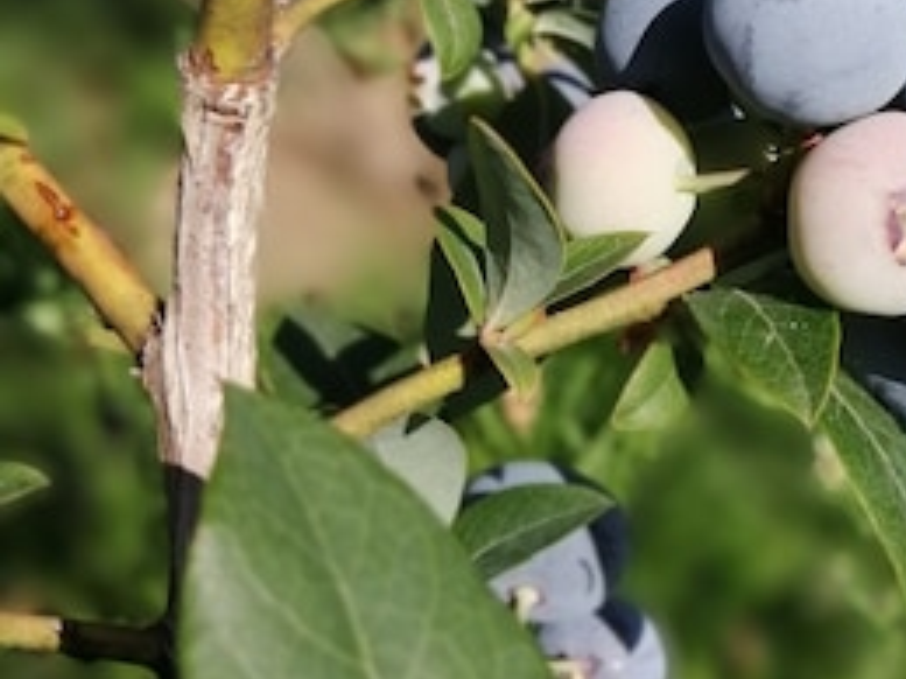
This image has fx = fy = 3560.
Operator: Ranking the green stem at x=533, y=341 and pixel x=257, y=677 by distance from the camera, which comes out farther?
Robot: That's the green stem at x=533, y=341.
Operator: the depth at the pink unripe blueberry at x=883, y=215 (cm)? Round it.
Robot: Around 24 cm.
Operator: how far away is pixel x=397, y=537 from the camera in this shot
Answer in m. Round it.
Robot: About 0.22 m.
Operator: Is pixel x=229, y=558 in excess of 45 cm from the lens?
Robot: no
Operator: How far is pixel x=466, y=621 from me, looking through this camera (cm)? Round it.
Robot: Close to 22 cm.
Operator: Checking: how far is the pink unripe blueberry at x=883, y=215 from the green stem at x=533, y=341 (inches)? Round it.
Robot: Close to 1 in.
